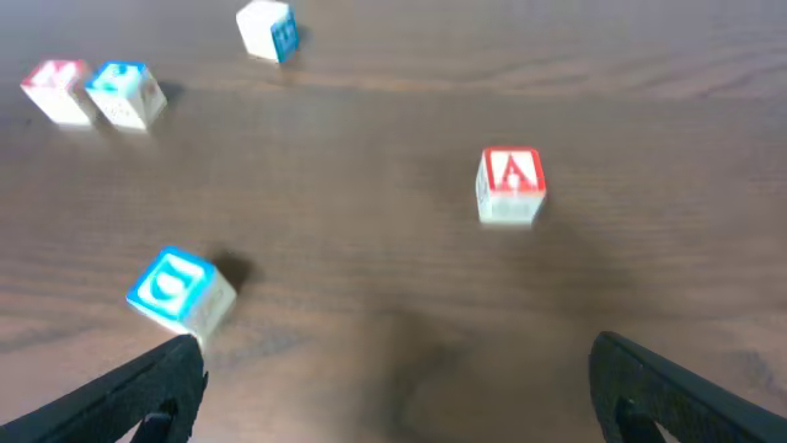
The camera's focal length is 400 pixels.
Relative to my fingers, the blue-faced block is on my left.
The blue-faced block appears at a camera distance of 176 mm.
